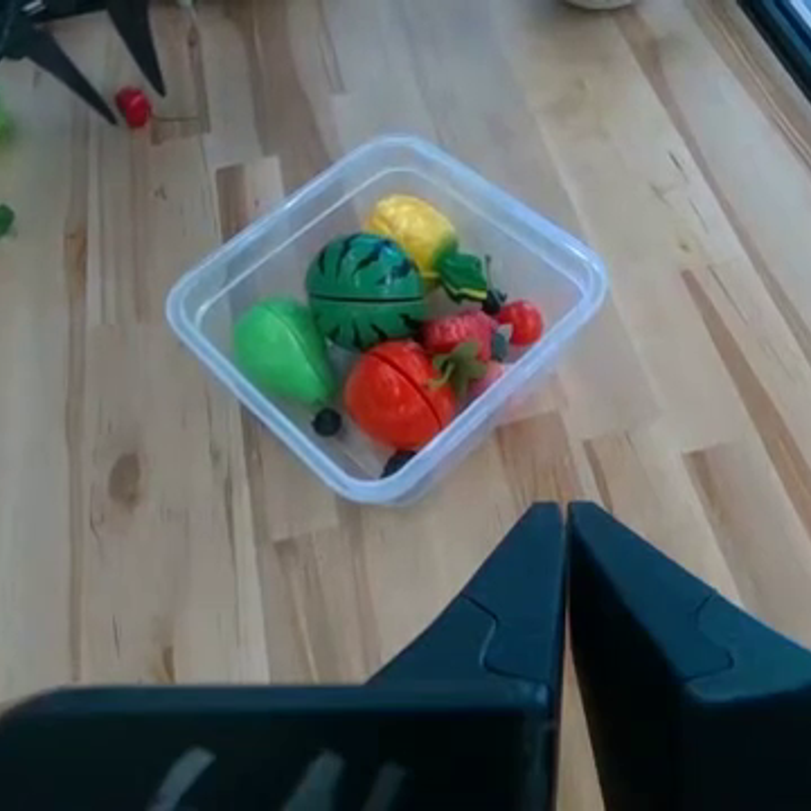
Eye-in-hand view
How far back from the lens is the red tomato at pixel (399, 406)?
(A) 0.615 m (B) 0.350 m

B

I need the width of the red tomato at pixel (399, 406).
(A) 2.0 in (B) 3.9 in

A

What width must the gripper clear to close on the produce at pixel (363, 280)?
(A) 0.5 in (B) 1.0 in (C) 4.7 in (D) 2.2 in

D

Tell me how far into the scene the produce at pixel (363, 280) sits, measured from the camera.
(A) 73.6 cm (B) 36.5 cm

B

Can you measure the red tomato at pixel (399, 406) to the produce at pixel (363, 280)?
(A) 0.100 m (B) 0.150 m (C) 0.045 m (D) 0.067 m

D

